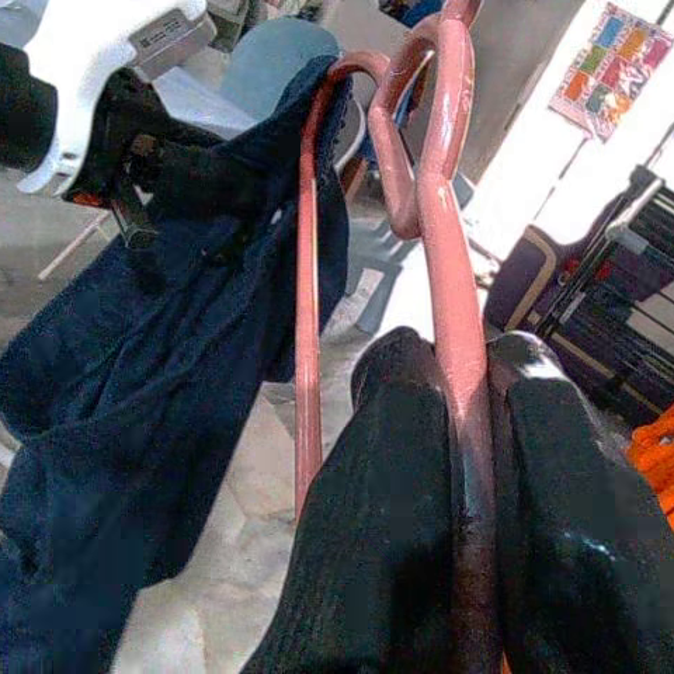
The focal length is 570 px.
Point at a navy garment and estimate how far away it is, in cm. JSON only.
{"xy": [124, 389], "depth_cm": 30.9}
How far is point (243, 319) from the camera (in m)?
0.315
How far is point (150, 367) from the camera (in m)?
0.312
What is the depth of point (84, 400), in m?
0.319
